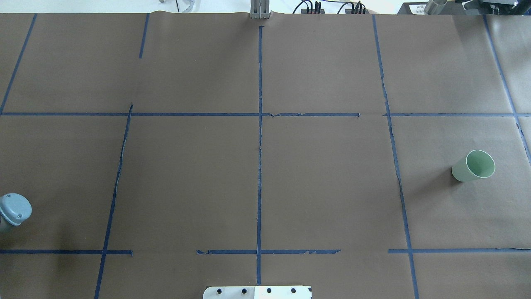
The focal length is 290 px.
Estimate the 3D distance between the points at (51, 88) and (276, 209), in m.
0.81
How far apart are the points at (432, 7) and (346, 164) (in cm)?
72.4
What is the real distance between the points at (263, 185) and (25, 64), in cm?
87.5
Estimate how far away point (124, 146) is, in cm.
85.7
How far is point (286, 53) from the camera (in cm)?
98.0
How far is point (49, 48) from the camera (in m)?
0.98
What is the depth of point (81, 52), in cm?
97.4
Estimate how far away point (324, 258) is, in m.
0.75
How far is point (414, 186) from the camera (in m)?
0.82
